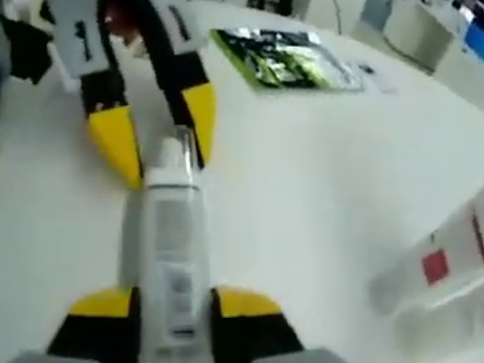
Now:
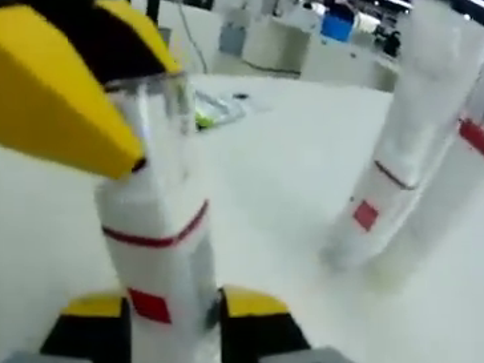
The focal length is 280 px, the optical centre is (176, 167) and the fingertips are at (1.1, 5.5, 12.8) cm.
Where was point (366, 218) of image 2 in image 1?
[434, 271]
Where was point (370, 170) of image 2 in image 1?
[464, 218]
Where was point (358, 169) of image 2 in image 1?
[453, 207]
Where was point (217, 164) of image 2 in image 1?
[317, 136]
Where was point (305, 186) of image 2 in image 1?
[394, 197]
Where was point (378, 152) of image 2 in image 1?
[480, 202]
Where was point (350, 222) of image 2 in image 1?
[416, 265]
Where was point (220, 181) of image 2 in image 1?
[311, 153]
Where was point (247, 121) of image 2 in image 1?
[365, 99]
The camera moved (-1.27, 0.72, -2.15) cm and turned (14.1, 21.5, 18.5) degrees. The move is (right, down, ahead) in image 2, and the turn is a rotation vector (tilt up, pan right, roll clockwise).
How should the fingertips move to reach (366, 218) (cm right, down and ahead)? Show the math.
In image 1: (434, 271)
Lens distortion: too large to triangulate
Depth by eye ≈ 13.8 cm
Right of the camera ≈ 11.5 cm
Down from the camera ≈ 3.1 cm
Offset = (right, down, depth) - fingertips = (11.5, 3.1, 13.8) - (1.1, 5.5, 12.8) = (10.4, -2.4, 1.0) cm
Between the fingers? no
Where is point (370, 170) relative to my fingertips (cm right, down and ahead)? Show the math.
In image 1: (464, 218)
Lens distortion: too large to triangulate
Depth by eye ≈ 13.7 cm
Right of the camera ≈ 11.5 cm
Down from the camera ≈ 0.2 cm
Offset = (right, down, depth) - fingertips = (11.5, 0.2, 13.7) - (1.1, 5.5, 12.8) = (10.4, -5.3, 0.9) cm
Between the fingers? no
